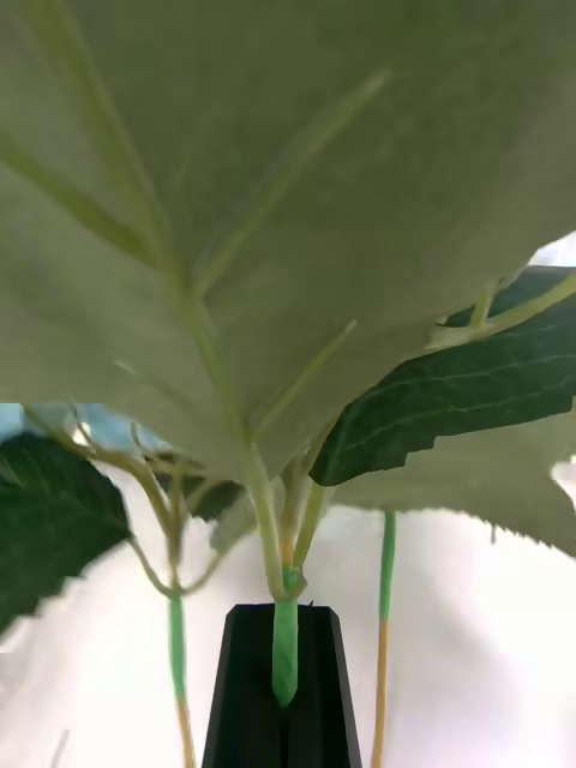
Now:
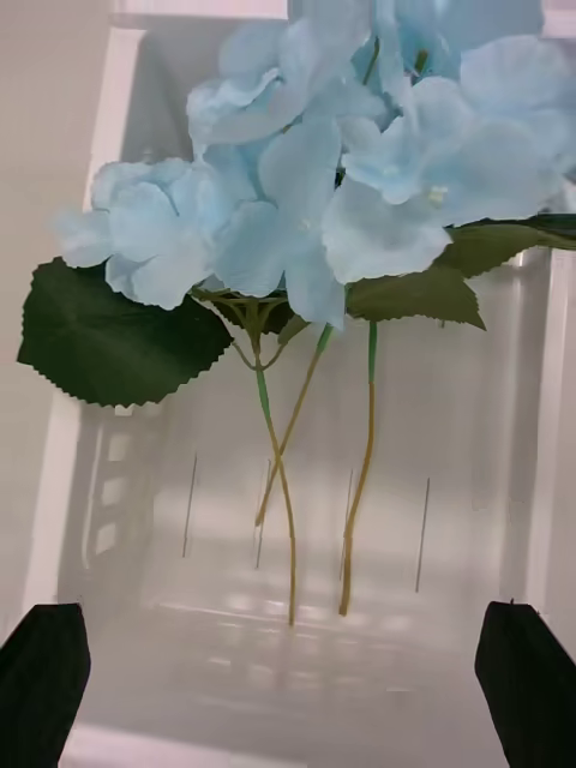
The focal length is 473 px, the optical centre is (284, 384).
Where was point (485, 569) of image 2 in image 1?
out of view
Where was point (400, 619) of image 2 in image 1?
out of view
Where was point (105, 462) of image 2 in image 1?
out of view
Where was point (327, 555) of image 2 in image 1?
out of view
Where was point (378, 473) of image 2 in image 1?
out of view
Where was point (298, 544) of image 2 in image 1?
out of view
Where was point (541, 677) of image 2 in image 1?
on the gripper
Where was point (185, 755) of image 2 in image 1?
out of view
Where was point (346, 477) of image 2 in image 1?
out of view
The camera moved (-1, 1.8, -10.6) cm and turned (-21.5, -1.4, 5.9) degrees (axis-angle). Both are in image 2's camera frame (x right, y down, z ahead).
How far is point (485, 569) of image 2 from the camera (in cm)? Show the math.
Match in image 1: out of view, so can't triangulate
Estimated depth ≈ 30.9 cm
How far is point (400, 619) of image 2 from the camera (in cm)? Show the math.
Match in image 1: out of view, so can't triangulate
Estimated depth ≈ 30.8 cm
